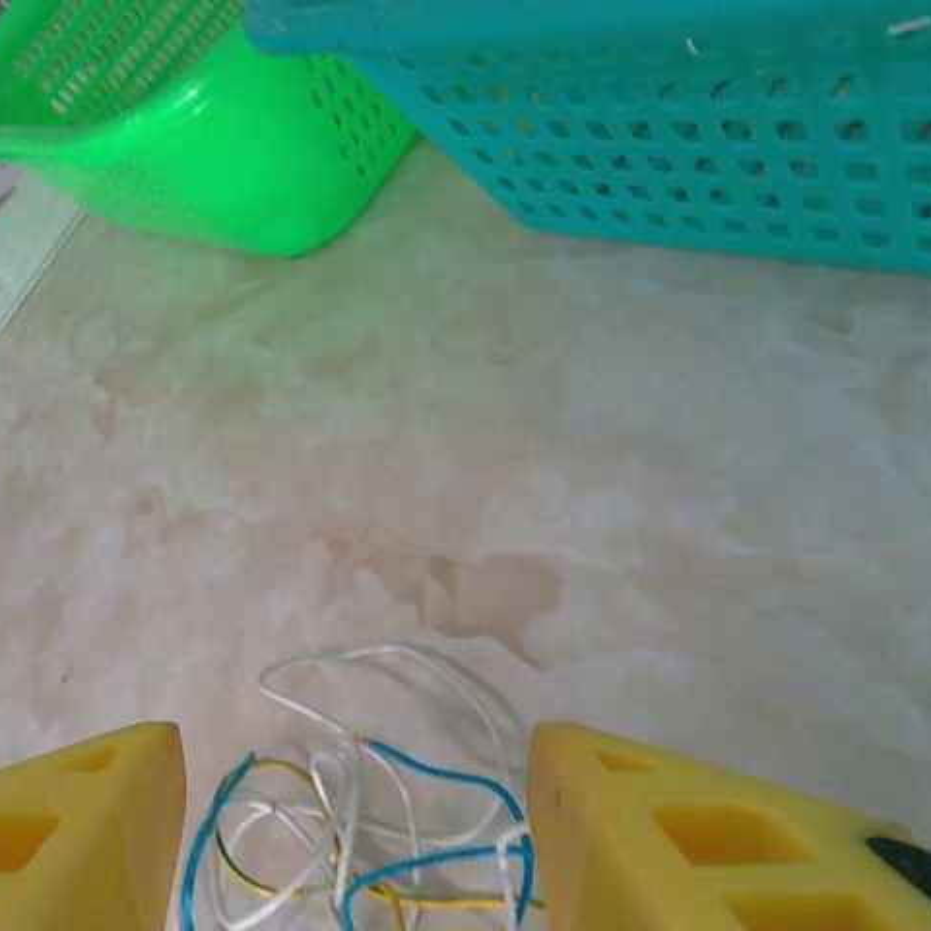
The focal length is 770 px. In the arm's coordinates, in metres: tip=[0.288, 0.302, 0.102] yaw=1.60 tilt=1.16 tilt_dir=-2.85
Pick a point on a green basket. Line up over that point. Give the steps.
Green basket: pixel (144, 105)
Where the gripper would land: (581, 868)
Gap right in the image ~ -0.063 m
Gap up in the image ~ 0.195 m
Image right, in the arm's axes = (cos(yaw), sin(yaw)) = (cos(1.60), sin(1.60)) = (-0.029, 1.000)
Image up, in the arm's axes = (-sin(yaw), cos(yaw)) = (-1.000, -0.029)
Move = gap right * image right + gap up * image up = -0.063 * (-0.029, 1.000) + 0.195 * (-1.000, -0.029) = (-0.193, -0.069) m
Target = tip + move = (0.288, 0.302) + (-0.193, -0.069) = (0.095, 0.233) m
Length of the move = sqrt((-0.193)**2 + (-0.069)**2) = 0.205 m
Lined up before the move (within 0.02 m)? 0.205 >= 0.02, so no
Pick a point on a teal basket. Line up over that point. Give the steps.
Teal basket: pixel (800, 130)
Where the gripper would land: (581, 868)
Gap right in the image ~ 0.083 m
Gap up in the image ~ 0.115 m
Image right, in the arm's axes = (cos(yaw), sin(yaw)) = (cos(1.60), sin(1.60)) = (-0.029, 1.000)
Image up, in the arm's axes = (-sin(yaw), cos(yaw)) = (-1.000, -0.029)
Move = gap right * image right + gap up * image up = 0.083 * (-0.029, 1.000) + 0.115 * (-1.000, -0.029) = (-0.117, 0.080) m
Target = tip + move = (0.288, 0.302) + (-0.117, 0.080) = (0.171, 0.382) m
Length of the move = sqrt((-0.117)**2 + 0.080**2) = 0.142 m
Lined up before the move (within 0.02 m)? 0.142 >= 0.02, so no
